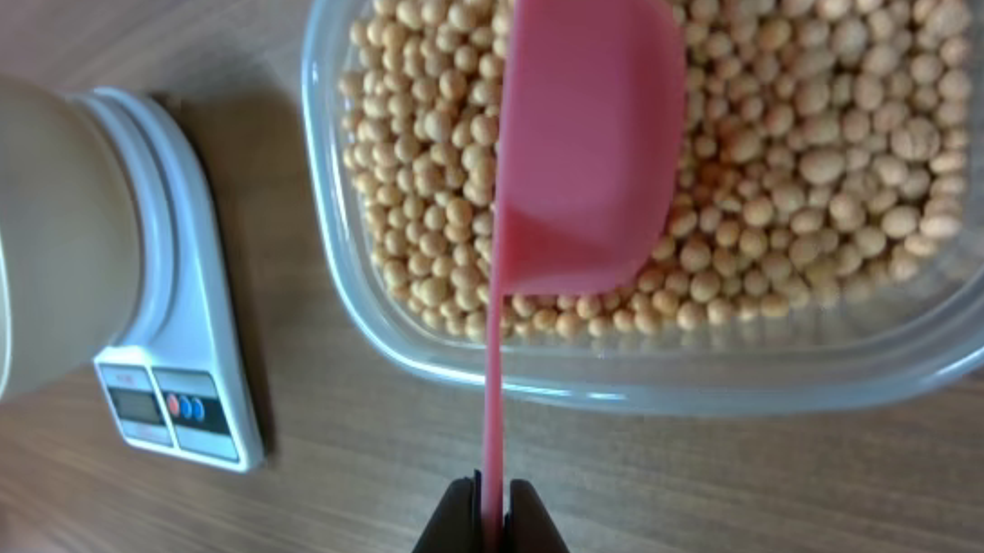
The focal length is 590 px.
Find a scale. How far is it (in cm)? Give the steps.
Pixel: (170, 374)
Edges: (114, 88), (189, 459)
Size in the image = √((189 - 114)² + (459 - 88)²) = 379 px
Physical size ≈ 21.7 cm
Distance = focal length · physical size / size in the image = 590 · 21.7 / 379 = 33.8 cm
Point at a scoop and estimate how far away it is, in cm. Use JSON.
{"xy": [594, 78], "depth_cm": 10.7}
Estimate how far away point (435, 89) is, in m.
0.145
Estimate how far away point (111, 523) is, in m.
0.482
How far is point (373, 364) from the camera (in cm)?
26.9
